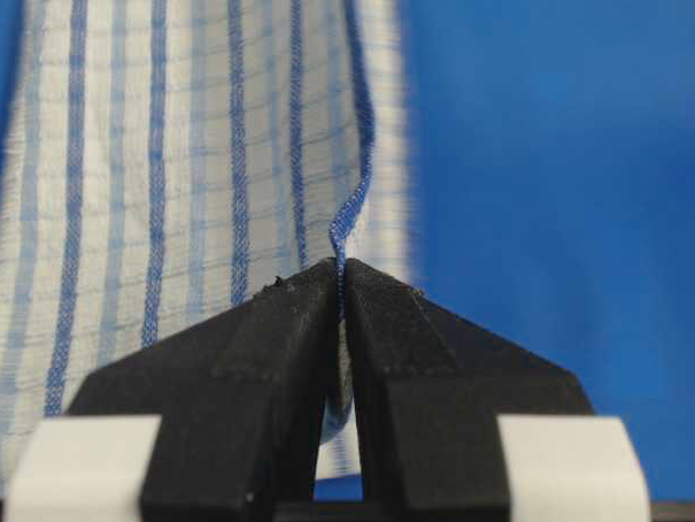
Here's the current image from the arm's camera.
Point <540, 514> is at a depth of 6.8 centimetres.
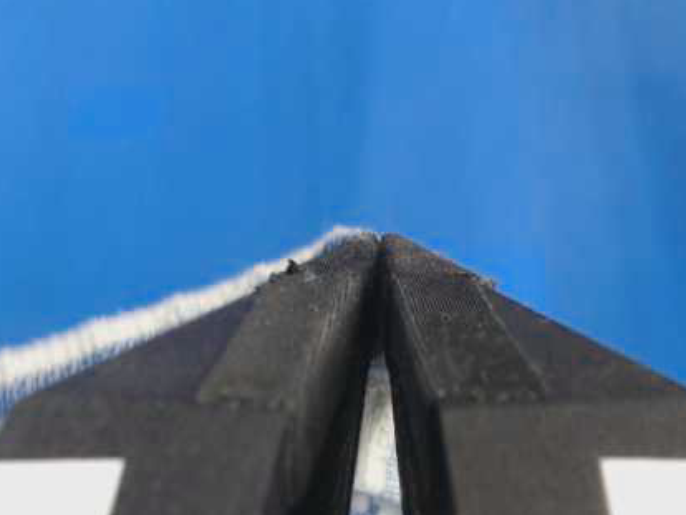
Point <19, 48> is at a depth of 33.9 centimetres.
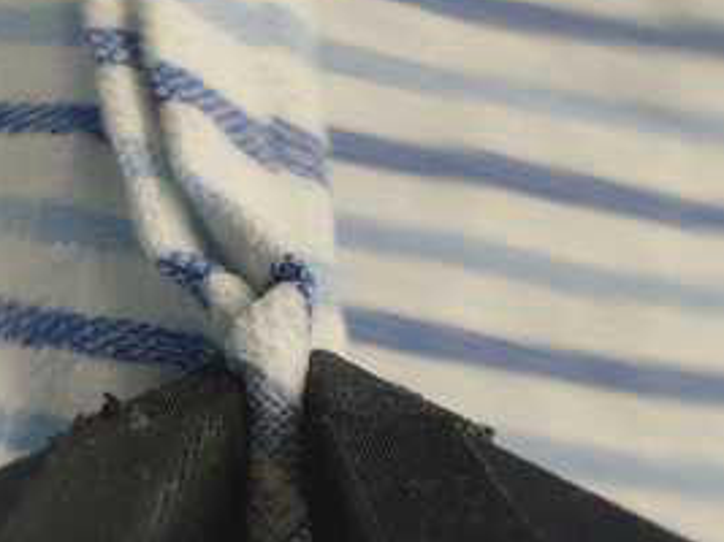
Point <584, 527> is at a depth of 11.5 centimetres.
